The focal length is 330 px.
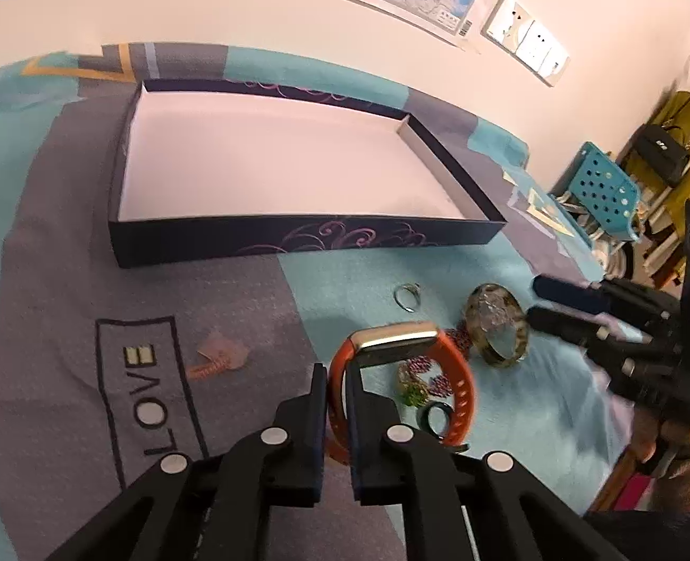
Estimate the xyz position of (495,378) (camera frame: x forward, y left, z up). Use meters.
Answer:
(0.190, -0.100, -0.064)

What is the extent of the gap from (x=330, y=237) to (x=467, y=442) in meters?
0.140

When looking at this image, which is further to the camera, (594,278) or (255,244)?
(594,278)

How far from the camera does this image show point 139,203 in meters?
0.161

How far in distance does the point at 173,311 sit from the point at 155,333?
1.5cm

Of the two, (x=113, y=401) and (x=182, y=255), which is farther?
(x=182, y=255)

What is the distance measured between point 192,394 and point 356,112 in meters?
0.317

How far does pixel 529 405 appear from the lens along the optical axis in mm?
187

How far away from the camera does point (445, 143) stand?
408 mm

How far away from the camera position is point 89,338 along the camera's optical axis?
0.109 m

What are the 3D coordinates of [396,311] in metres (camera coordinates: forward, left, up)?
(0.192, -0.031, -0.018)

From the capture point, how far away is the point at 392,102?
406 millimetres

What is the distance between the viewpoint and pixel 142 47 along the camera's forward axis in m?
0.221

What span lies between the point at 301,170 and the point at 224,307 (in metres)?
0.135

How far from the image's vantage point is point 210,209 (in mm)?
180

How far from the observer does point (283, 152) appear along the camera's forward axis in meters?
0.245

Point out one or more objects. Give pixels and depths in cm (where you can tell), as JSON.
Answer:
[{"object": "box", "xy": [299, 236], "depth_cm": 17.5}, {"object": "bedspread", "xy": [66, 371], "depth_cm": 9.6}, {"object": "orange watch", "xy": [460, 387], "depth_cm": 13.7}, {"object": "small dark ring", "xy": [436, 416]}, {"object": "pink tag", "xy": [225, 355], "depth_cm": 13.5}, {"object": "silver ring", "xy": [407, 297]}]

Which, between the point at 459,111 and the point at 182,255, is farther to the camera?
the point at 459,111
